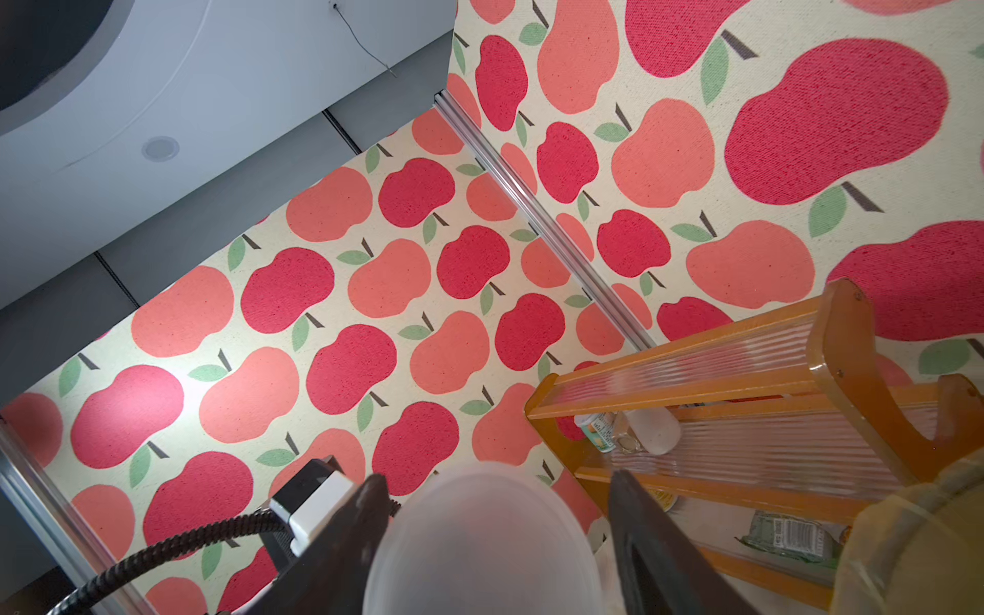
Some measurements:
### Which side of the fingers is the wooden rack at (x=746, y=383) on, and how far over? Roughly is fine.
That's 8 inches right.

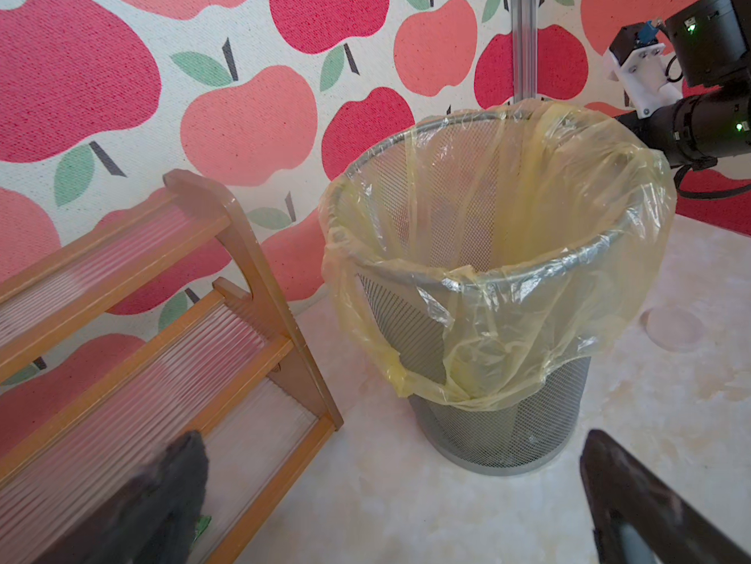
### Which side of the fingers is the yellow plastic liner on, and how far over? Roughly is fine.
That's 5 inches right.

